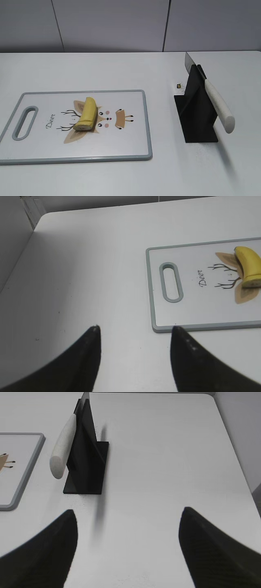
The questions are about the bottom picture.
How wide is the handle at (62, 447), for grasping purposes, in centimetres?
2.5 centimetres.
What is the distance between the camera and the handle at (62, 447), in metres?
0.286 metres.
